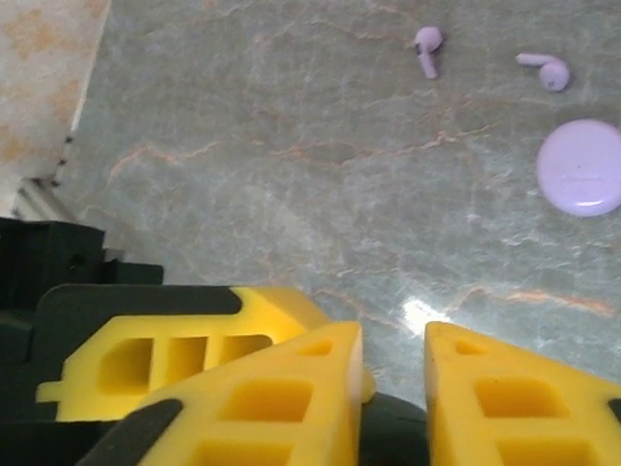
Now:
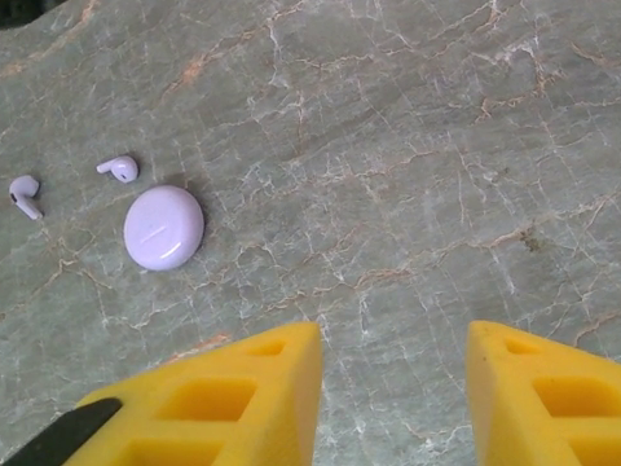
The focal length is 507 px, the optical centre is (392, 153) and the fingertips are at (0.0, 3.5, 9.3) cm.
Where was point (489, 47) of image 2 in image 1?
out of view
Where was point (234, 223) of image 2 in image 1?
out of view
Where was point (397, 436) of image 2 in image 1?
out of view
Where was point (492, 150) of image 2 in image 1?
out of view
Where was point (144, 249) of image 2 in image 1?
[562, 186]
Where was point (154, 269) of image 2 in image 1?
[553, 204]
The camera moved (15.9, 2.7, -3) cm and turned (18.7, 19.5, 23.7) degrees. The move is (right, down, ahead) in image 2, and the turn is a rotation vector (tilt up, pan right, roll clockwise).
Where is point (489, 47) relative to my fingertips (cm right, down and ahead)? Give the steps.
Match in image 1: out of view, so can't triangulate
Estimated depth ≈ 27.5 cm
Right of the camera = (x − centre x) × depth ÷ focal length = (489 − 392) × 27.5 ÷ 507 = 5.3 cm
Down from the camera = (y − centre y) × depth ÷ focal length = (47 − 153) × 27.5 ÷ 507 = -5.7 cm
From the fingertips = (right, down, depth) − fingertips = (5.3, -5.7, 27.5) − (0.0, 3.5, 9.3) = (5.3, -9.2, 18.2) cm
Between the fingers? no
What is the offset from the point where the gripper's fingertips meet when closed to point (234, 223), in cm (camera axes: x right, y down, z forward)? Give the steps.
Match in image 1: out of view, so can't triangulate
Estimated depth ≈ 29.8 cm
Right of the camera = (x − centre x) × depth ÷ focal length = (234 − 392) × 29.8 ÷ 507 = -9.3 cm
Down from the camera = (y − centre y) × depth ÷ focal length = (223 − 153) × 29.8 ÷ 507 = 4.1 cm
From the fingertips = (right, down, depth) − fingertips = (-9.3, 4.1, 29.8) − (0.0, 3.5, 9.3) = (-9.3, 0.6, 20.5) cm
Between the fingers? no
